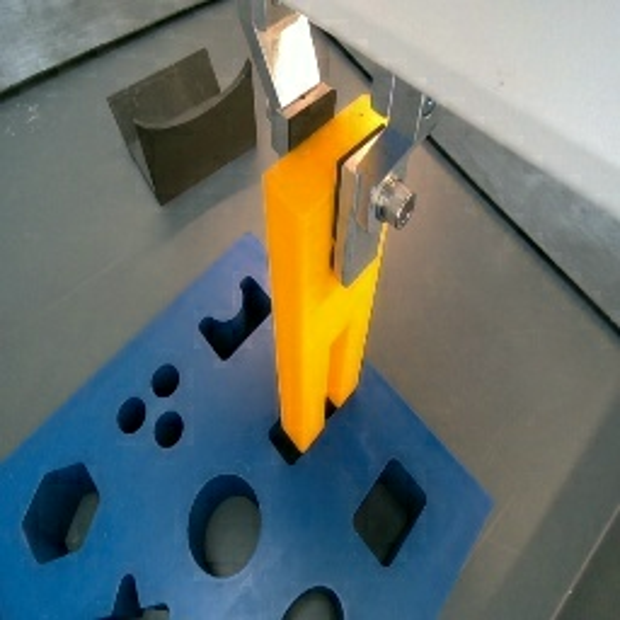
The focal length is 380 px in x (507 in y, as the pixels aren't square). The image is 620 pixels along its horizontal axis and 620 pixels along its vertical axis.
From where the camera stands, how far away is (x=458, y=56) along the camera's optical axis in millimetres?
66

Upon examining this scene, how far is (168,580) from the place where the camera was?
210 millimetres

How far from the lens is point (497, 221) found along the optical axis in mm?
386

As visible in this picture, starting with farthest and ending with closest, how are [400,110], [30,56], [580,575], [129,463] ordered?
[30,56] > [580,575] > [129,463] > [400,110]

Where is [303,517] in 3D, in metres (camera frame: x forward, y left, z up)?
(0.224, -0.001, -0.091)

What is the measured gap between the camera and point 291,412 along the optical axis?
8.17 inches

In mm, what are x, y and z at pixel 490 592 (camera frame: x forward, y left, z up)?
(254, -127, -142)

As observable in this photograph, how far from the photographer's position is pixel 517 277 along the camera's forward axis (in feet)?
1.177

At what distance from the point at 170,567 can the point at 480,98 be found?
0.742ft

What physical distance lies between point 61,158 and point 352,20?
0.438 m

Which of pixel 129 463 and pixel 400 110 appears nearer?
pixel 400 110

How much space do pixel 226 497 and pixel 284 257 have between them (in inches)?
7.19

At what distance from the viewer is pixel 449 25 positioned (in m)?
0.066

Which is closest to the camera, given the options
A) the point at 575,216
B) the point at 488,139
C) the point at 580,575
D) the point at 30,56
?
the point at 580,575

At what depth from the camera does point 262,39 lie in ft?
0.366

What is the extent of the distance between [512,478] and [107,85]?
531 millimetres

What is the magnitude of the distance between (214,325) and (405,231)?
206 mm

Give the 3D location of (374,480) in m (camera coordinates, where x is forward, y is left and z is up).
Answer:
(0.234, -0.044, -0.078)

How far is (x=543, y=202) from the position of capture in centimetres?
36.4

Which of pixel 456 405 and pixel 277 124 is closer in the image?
pixel 277 124

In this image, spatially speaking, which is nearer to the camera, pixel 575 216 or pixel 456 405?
pixel 456 405

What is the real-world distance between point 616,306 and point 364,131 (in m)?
0.329

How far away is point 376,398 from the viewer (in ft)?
0.838
